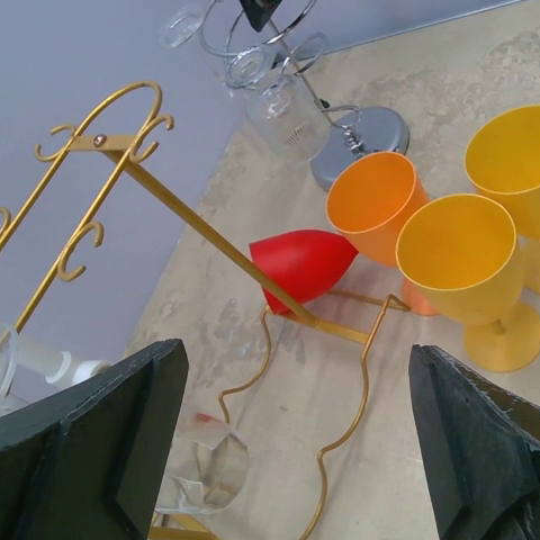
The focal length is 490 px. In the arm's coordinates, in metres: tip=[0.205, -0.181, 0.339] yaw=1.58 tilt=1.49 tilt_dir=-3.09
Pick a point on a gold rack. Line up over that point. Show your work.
Gold rack: pixel (119, 146)
Spot straight below the gripper: (522, 519)
Gap right in the picture ≈ -0.126 m
Gap up in the picture ≈ 0.170 m
Picture right, in the arm's axes = (cos(yaw), sin(yaw)) = (cos(1.58), sin(1.58)) = (-0.009, 1.000)
Picture up, in the arm's axes = (-sin(yaw), cos(yaw)) = (-1.000, -0.009)
Move = gap right × picture right + gap up × picture up = -0.126 × (-0.009, 1.000) + 0.170 × (-1.000, -0.009) = (-0.169, -0.128) m
New position = tip + move = (0.205, -0.181) + (-0.169, -0.128) = (0.036, -0.309) m
Distance to move = √((-0.169)² + (-0.128)²) = 0.212 m
Lined up to begin with (within 0.02 m)? 0.212 ≥ 0.02, so no
